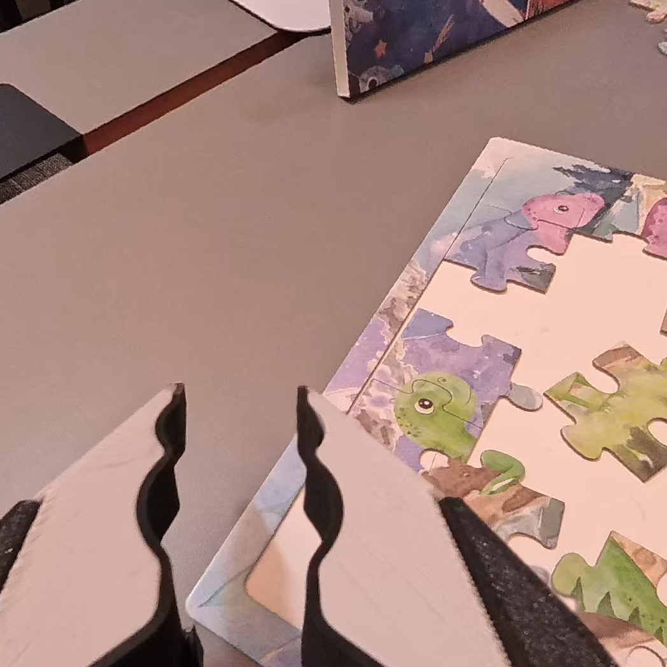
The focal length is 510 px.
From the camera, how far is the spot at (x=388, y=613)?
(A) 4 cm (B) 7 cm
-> (B)
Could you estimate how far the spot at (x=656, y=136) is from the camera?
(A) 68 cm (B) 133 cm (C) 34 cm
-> (C)
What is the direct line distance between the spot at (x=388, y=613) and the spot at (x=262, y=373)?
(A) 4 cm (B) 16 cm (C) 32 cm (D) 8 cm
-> (B)
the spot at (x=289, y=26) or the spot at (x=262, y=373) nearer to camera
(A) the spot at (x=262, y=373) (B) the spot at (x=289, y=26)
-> (A)
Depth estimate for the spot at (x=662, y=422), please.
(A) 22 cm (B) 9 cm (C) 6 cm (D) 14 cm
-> (A)
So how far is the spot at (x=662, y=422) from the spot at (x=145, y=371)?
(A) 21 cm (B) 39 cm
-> (A)
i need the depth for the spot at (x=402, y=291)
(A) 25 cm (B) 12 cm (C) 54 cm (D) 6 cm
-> (A)
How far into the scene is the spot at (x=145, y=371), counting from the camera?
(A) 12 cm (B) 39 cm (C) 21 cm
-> (C)
